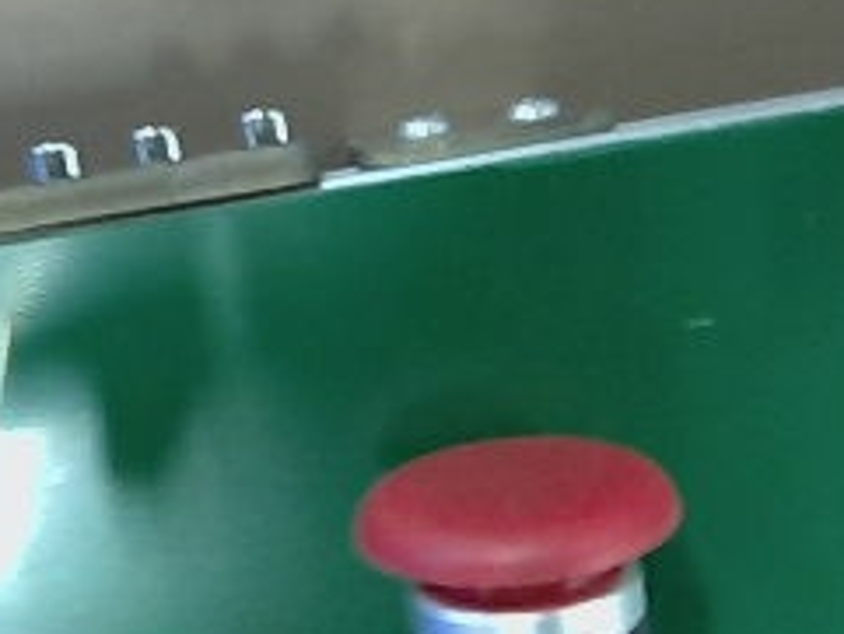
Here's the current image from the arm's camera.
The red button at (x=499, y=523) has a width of 0.022 m.
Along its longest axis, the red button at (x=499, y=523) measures 0.042 m.
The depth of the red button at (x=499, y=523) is 0.211 m.
